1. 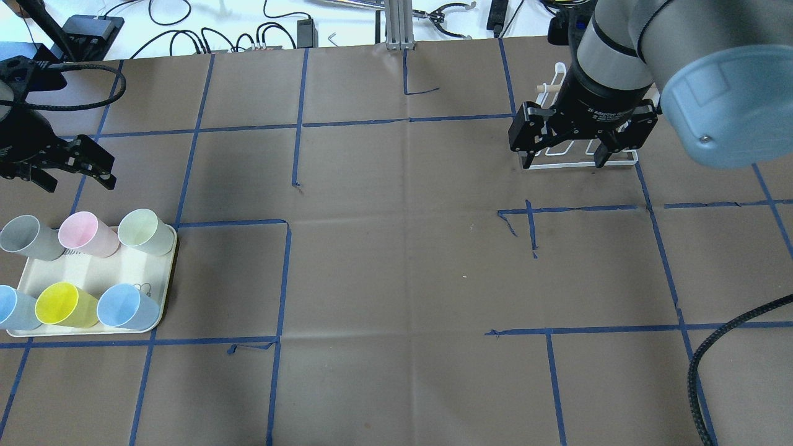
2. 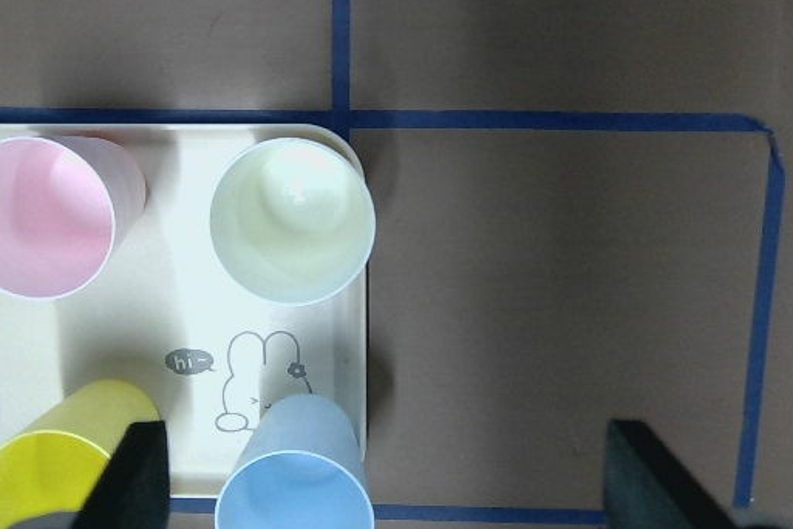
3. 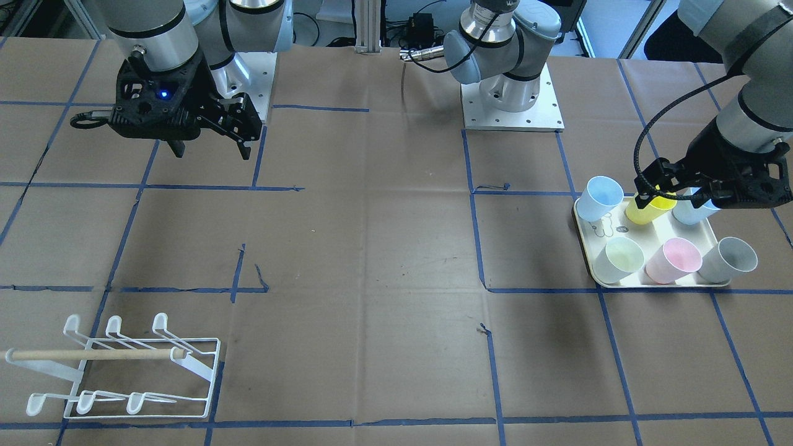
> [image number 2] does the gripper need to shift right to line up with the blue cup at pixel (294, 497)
nope
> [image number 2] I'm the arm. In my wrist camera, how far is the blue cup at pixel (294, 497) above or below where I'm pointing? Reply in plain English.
In the gripper's frame, the blue cup at pixel (294, 497) sits relative to its pointing line, up or down, at 15.4 centimetres down.
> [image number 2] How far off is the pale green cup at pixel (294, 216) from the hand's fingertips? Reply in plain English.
The pale green cup at pixel (294, 216) sits 25.2 centimetres from the gripper's fingertips.
